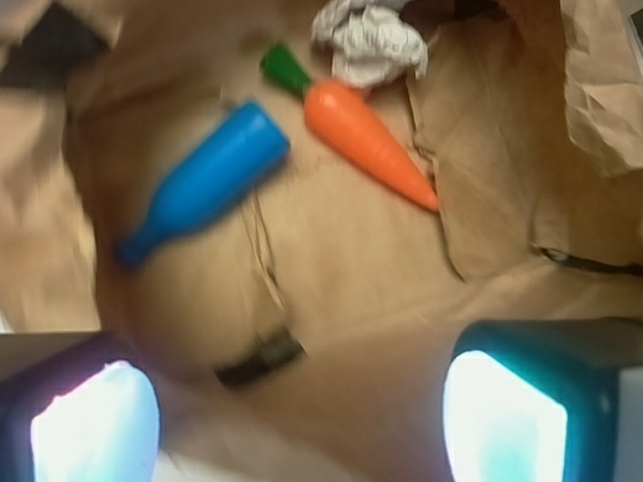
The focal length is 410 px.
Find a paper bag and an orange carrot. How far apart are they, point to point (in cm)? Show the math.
Paper bag: at (553, 161), depth ≈ 22.5 cm
Orange carrot: at (367, 141), depth ≈ 21.9 cm
Offset in the image plane ≈ 10.9 cm
Depth offset = 22.5 − 21.9 = 0.6 cm
Straight-line distance = √(offset in the image plane² + depth offset²) = √(10.9² + 0.6²) = 10.9 cm
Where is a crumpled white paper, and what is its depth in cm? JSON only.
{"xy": [370, 27], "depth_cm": 19.2}
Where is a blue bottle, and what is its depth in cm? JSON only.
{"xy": [207, 181], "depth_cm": 20.7}
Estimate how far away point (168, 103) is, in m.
0.234
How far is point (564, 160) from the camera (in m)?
0.217
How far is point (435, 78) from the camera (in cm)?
23.4
